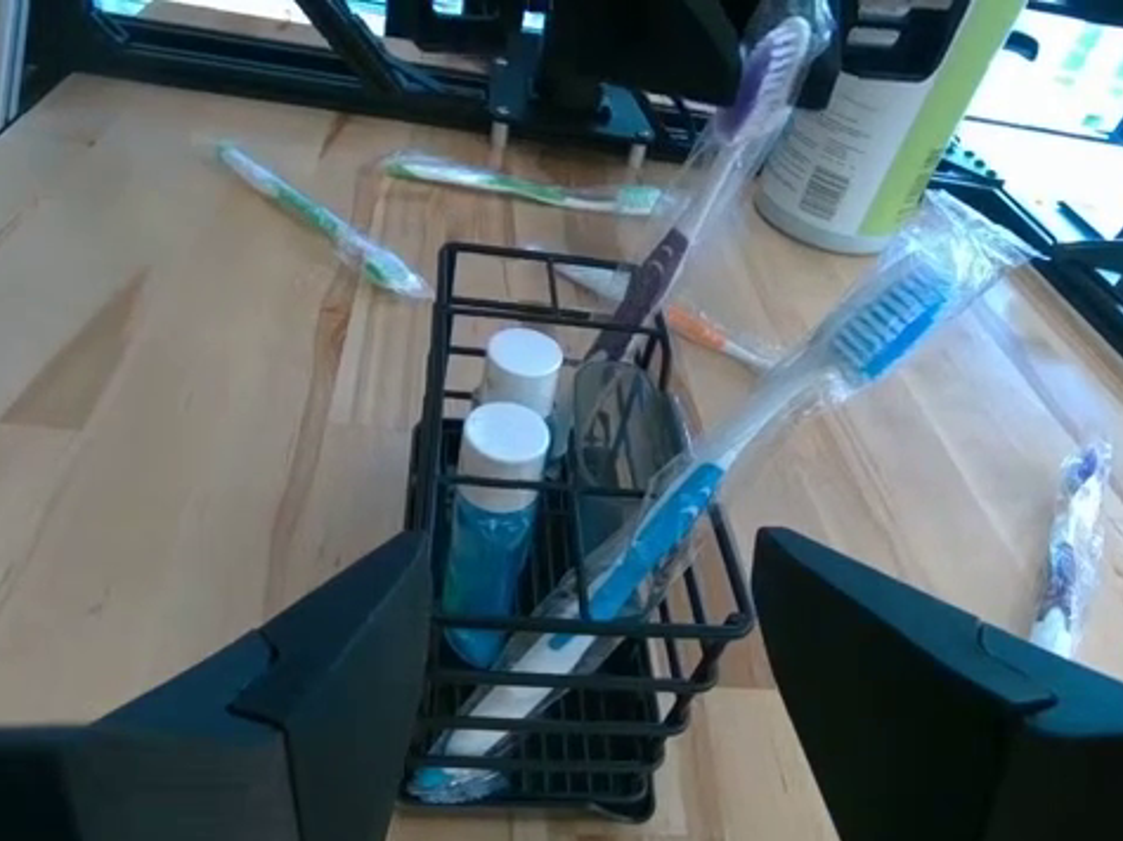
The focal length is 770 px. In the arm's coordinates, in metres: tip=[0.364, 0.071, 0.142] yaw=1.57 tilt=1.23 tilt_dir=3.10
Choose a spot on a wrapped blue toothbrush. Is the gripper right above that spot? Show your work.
Wrapped blue toothbrush: at (802, 379)
Where the gripper would land: below the image
Offset right in the image: about 0.050 m
Offset up in the image: about 0.064 m
Image right, in the arm's axes = (cos(yaw), sin(yaw)) = (cos(1.57), sin(1.57)) = (0.001, 1.000)
Image up, in the arm's axes = (-sin(yaw), cos(yaw)) = (-1.000, 0.001)
Move = offset right * image right + offset up * image up = 0.050 * (0.001, 1.000) + 0.064 * (-1.000, 0.001) = (-0.064, 0.050) m
New position = tip + move = (0.364, 0.071) + (-0.064, 0.050) = (0.300, 0.121) m
Distance to move = sqrt((-0.064)^2 + 0.050^2) = 0.081 m
Lined up (within 0.02 m)? 0.081 >= 0.02, so no
